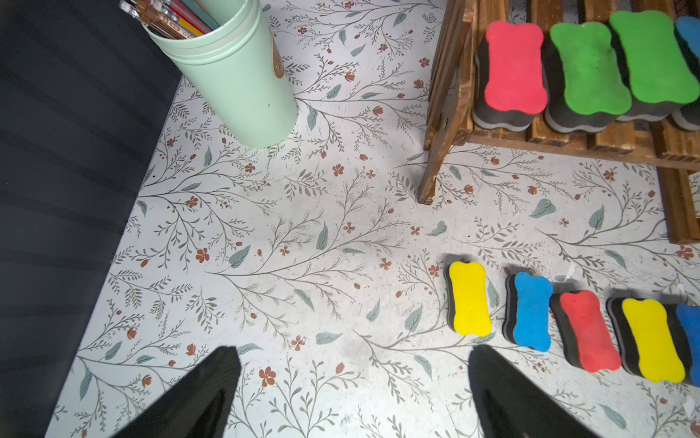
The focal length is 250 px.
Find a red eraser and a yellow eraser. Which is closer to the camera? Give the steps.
Red eraser: at (514, 90), depth ~ 15.5 cm
Yellow eraser: at (467, 274), depth ~ 26.8 cm
Compare the depths: 15.5 < 26.8
Closer: red eraser
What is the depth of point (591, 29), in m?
0.16
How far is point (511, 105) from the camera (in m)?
0.15
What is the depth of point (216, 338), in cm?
29.2
